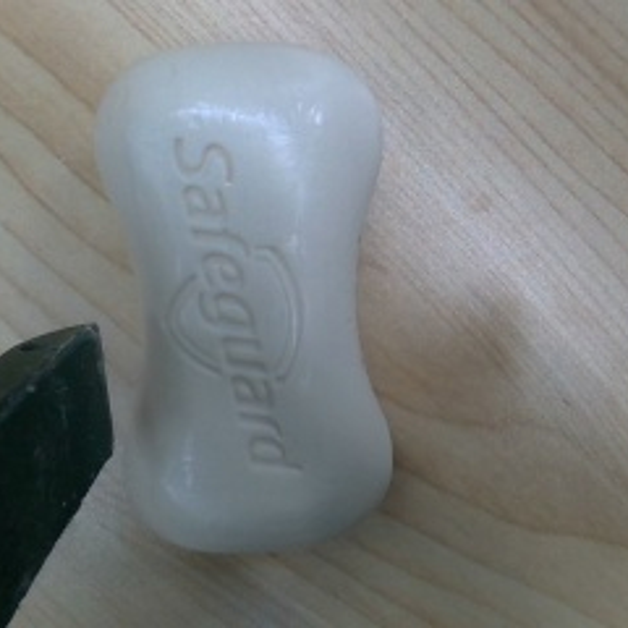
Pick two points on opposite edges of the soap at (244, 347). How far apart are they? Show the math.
Real span ≈ 8.8 cm
Edge pixels: (235, 46), (251, 551)
Span in pixels = sqrt((251 - 235)^2 + (551 - 46)^2) = 505 px
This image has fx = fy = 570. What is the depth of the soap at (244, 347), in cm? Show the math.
Depth = focal length * real span / span in pixels = 570 * 8.8 / 505 = 9.9 cm
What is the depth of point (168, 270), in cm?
9.4
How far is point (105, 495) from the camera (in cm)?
12.8
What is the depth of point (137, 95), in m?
0.093
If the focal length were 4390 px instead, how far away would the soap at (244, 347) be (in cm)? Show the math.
Depth = focal length * real span / span in pixels = 4390 * 8.8 / 505 = 76.5 cm
